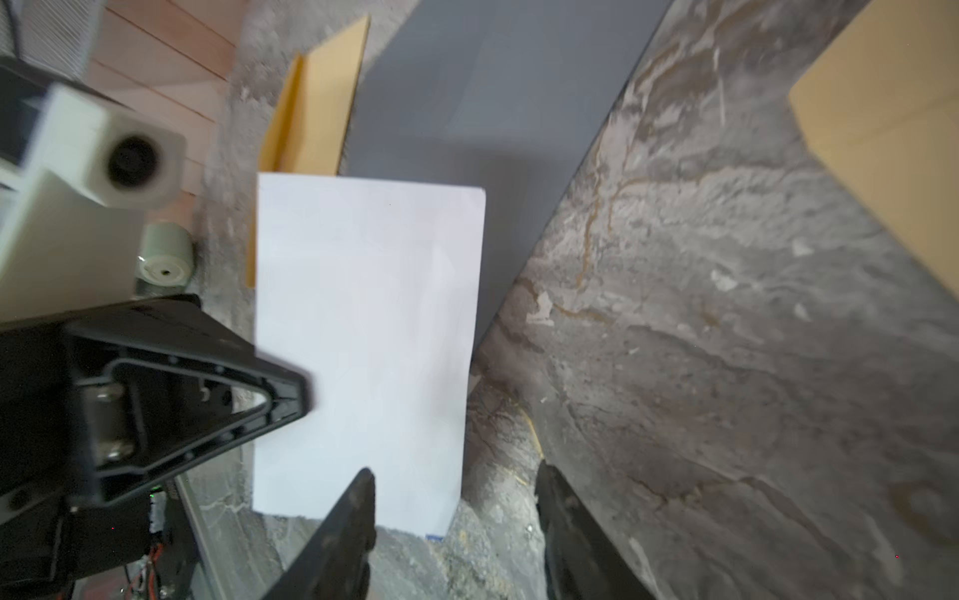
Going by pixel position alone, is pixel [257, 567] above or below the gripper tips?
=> below
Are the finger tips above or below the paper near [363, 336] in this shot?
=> below
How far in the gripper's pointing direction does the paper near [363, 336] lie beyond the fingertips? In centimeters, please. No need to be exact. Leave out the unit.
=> 4
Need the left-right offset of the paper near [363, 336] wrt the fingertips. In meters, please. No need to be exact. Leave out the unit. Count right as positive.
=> -0.03
